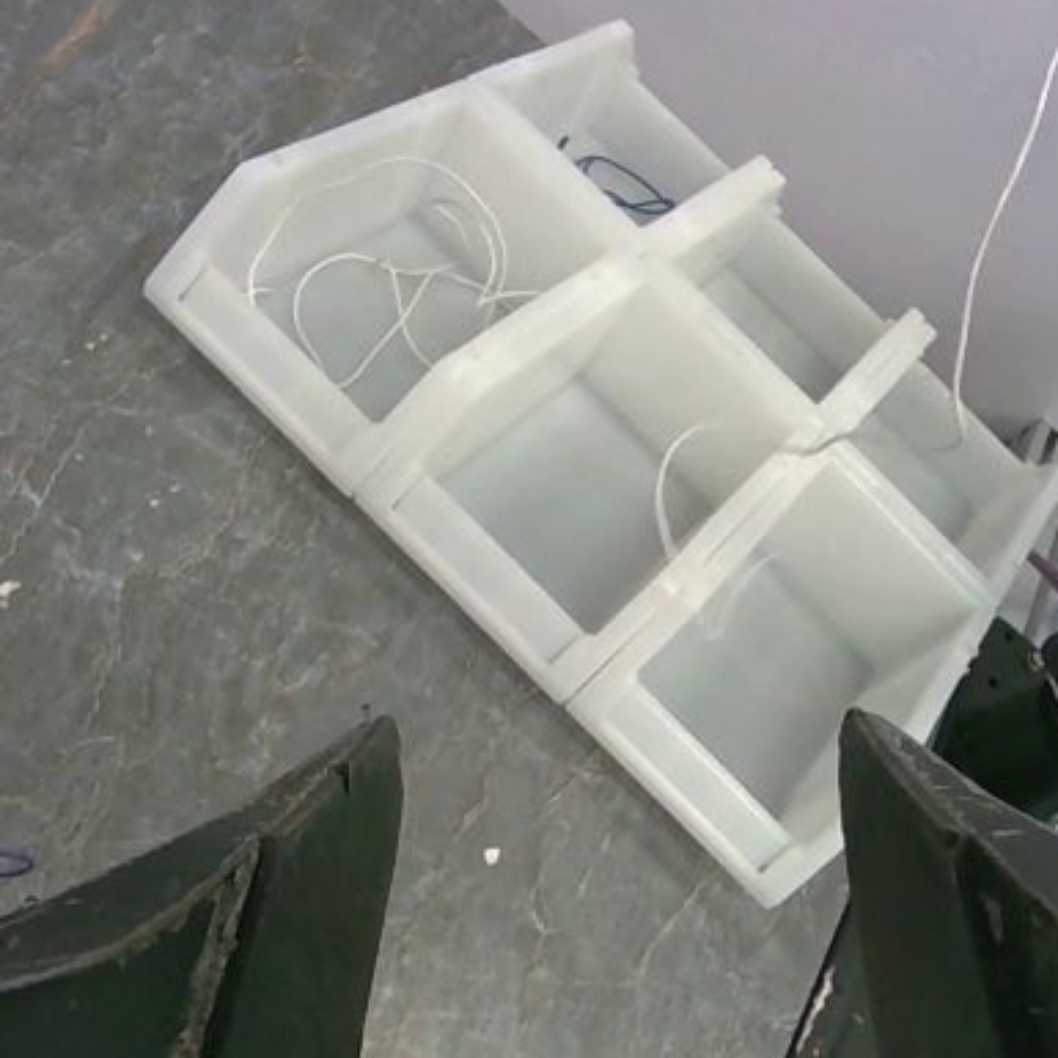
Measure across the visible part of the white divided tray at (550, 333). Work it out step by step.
Real size ≈ 35.8 cm
Opposite edges: (350, 126), (941, 705)
Apparent size = √((941 - 350)² + (705 - 126)²) = 827 px
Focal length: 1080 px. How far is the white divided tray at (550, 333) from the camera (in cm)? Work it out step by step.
Depth = focal length · real size / apparent size = 1080 · 35.8 / 827 = 46.8 cm
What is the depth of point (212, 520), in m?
0.434
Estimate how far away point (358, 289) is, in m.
0.520
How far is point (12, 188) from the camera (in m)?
0.460
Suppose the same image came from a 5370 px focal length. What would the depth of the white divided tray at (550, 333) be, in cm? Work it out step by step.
Depth = focal length · real size / apparent size = 5370 · 35.8 / 827 = 232.5 cm
